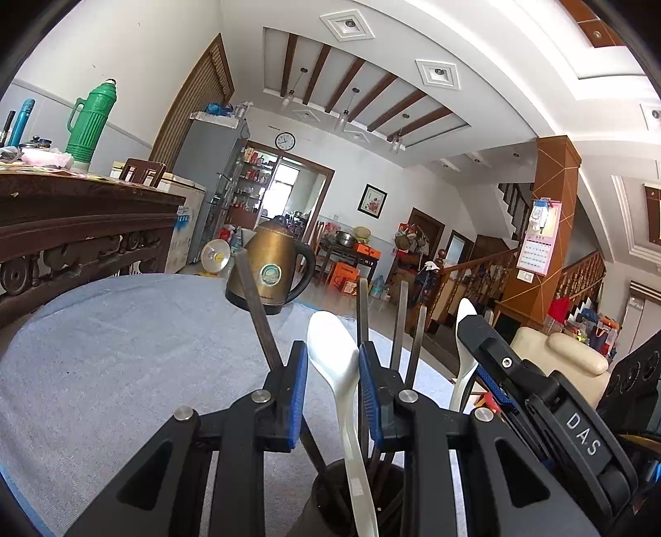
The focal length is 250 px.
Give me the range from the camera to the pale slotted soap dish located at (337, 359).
I can't answer that: there isn't a pale slotted soap dish in the photo.
